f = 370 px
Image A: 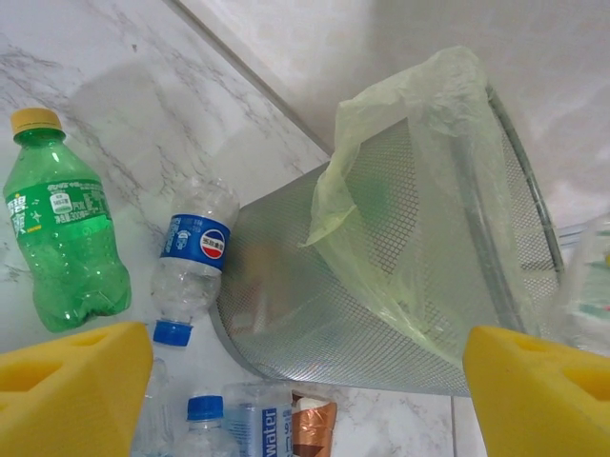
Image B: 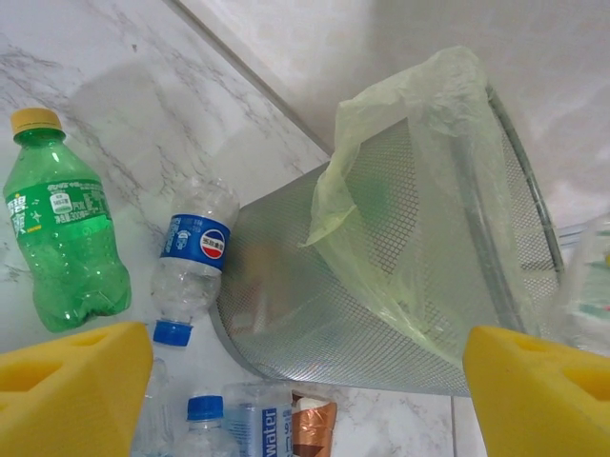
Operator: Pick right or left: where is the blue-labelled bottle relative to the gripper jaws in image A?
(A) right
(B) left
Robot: B
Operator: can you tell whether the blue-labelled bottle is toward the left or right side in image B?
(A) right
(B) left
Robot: B
